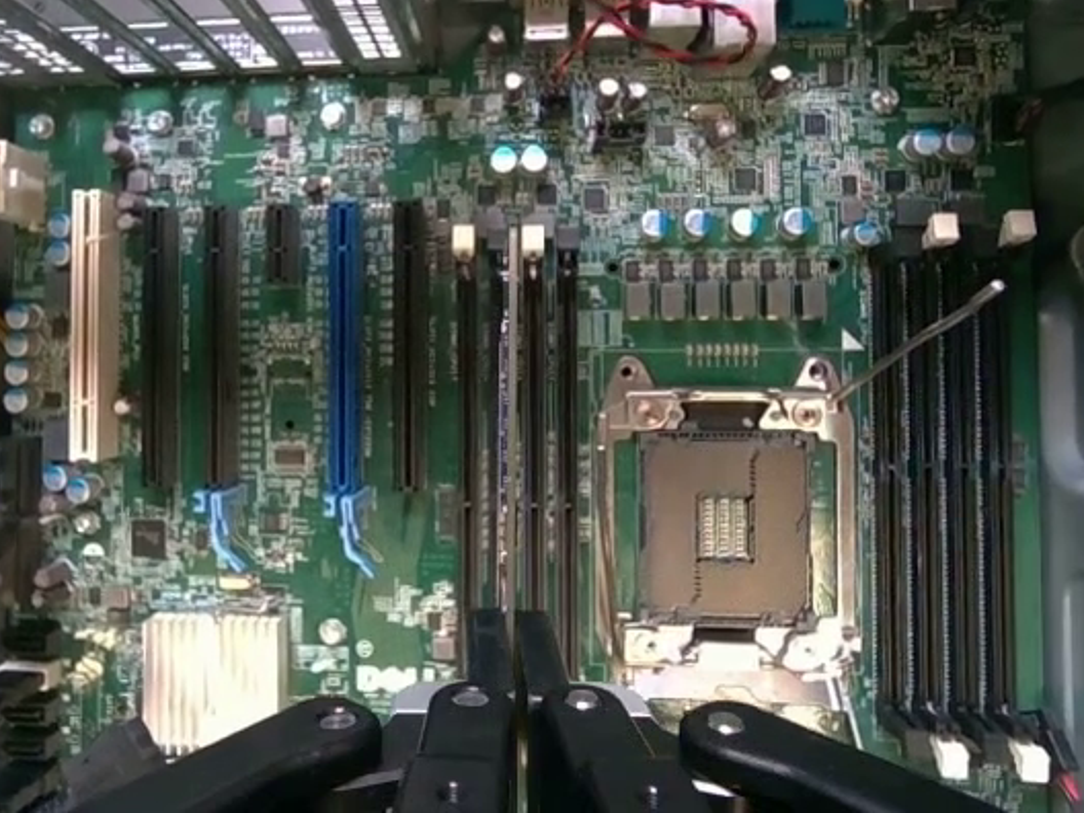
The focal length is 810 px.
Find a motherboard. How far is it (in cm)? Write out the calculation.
Location: (384, 356)
Endpoints: (13, 415), (1035, 392)
Span in the image = sqrt((1035 - 13)**2 + (415 - 392)**2) = 1022 px
True span ~ 32.2 cm
Depth = focal length * true span / span in the image = 810 * 32.2 / 1022 = 25.5 cm
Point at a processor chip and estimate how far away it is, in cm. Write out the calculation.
Location: (725, 499)
Endpoints: (725, 436), (725, 625)
Span in the image = 625 - 436 = 189 px
True span ~ 5.7 cm
Depth = focal length * true span / span in the image = 810 * 5.7 / 189 = 24.4 cm
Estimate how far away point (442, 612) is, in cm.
25.5
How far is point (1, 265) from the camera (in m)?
0.270
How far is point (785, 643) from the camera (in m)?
0.242
